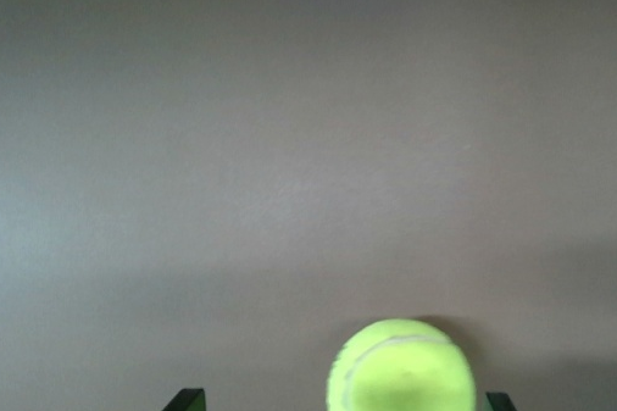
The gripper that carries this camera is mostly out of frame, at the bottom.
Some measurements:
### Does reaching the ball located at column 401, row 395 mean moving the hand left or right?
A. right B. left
A.

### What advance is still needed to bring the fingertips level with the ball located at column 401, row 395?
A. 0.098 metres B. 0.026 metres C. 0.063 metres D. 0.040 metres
D.

